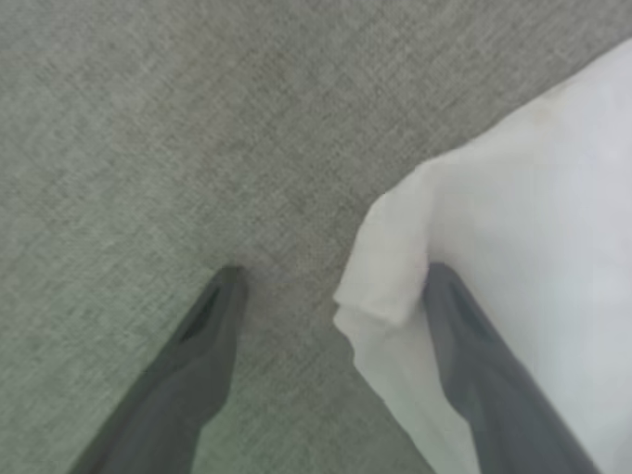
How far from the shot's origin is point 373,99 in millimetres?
98

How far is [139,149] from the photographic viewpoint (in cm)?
9.9

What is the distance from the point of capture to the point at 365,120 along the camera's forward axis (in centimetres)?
9.8

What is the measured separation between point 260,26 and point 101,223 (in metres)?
0.054

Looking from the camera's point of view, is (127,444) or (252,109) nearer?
(127,444)

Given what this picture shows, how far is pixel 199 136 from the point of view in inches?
3.89

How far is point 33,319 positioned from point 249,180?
0.057 m

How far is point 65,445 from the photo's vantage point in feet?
0.344

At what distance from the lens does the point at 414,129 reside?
0.097 metres

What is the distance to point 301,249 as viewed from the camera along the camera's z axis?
101 millimetres

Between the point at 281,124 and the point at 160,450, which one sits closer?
the point at 160,450

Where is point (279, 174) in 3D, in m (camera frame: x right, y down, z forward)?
(-0.008, -0.014, 0.100)

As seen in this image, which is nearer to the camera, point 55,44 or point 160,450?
point 160,450

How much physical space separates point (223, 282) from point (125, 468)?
41 millimetres

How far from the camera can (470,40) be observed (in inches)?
3.75

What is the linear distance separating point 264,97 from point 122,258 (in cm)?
4.7

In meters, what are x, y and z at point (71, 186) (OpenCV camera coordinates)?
(-0.052, -0.011, 0.101)

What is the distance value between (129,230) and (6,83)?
0.128 ft

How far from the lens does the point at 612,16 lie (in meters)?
0.093

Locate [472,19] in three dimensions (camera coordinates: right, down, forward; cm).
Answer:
(3.3, -4.7, 9.5)
